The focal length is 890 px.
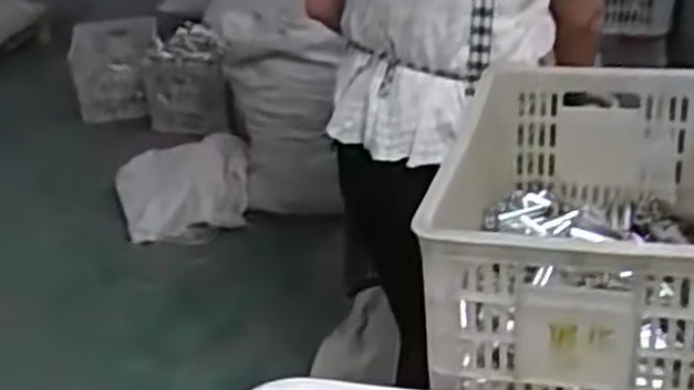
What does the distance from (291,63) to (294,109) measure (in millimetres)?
162

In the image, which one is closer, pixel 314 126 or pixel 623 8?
pixel 623 8

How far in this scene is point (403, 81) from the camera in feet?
4.35

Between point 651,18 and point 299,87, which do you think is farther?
point 299,87

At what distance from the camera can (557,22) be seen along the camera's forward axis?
138.3 cm

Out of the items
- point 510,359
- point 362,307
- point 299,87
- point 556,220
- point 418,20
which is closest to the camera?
point 510,359

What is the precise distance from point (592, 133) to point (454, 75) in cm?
21.5

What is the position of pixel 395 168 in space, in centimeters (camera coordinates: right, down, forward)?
(7.3, -4.0, 133.7)

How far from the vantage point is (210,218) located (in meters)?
2.83

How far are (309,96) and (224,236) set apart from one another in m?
0.53

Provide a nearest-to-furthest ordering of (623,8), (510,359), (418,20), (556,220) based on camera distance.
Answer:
1. (510,359)
2. (556,220)
3. (418,20)
4. (623,8)

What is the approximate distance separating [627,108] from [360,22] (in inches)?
17.54

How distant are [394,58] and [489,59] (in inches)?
5.82

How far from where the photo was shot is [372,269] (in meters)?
1.64

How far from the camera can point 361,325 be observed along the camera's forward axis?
1.98m

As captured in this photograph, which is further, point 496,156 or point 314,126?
point 314,126

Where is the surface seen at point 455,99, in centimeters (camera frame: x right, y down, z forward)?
(15.8, -13.9, 129.6)

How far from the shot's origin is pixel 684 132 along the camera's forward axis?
4.001 ft

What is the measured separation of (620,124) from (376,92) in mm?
362

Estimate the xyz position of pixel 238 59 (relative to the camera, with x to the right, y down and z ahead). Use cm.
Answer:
(-35.2, -44.2, 290.4)

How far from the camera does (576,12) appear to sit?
1.39 metres

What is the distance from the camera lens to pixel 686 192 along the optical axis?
4.073ft

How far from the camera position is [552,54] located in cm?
140.8
